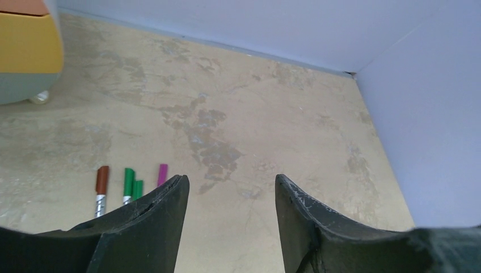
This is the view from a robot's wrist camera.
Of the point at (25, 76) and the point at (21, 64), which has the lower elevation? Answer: The point at (25, 76)
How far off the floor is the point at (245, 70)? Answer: 0.0 cm
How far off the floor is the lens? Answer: 39.0 cm
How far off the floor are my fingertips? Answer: 26.0 cm
